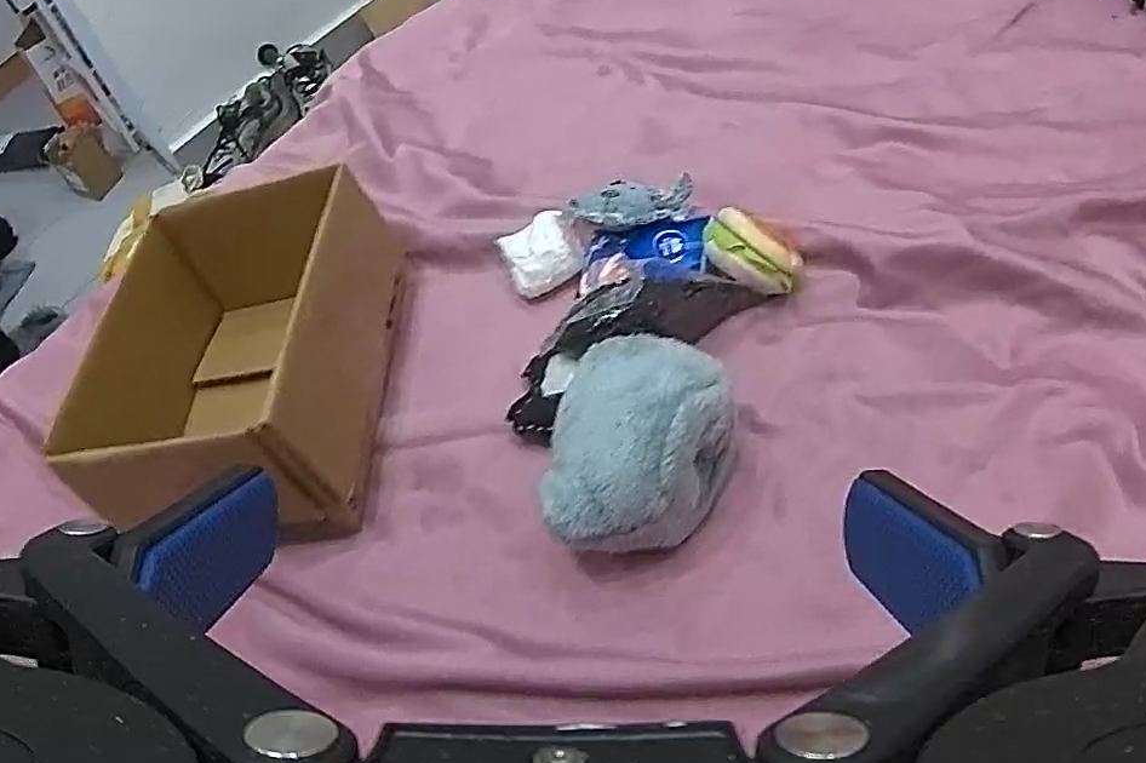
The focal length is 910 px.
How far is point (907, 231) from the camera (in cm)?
43.4
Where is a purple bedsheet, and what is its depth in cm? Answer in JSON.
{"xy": [1019, 187], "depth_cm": 44.7}
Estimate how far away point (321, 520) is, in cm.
43.3
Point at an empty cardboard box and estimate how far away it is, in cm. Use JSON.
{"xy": [244, 356], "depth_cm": 55.6}
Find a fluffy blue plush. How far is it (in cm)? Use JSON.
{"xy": [637, 441], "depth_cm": 34.6}
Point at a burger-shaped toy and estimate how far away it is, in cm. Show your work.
Position in the image: (758, 247)
Endpoints: (705, 229), (801, 277)
Size in pixels = sqrt((801 - 705)^2 + (277 - 229)^2) = 107 px
True size ≈ 5.4 cm
Distance from the camera = focal length * true size / size in pixels = 910 * 5.4 / 107 = 45.9 cm
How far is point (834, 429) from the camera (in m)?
0.391
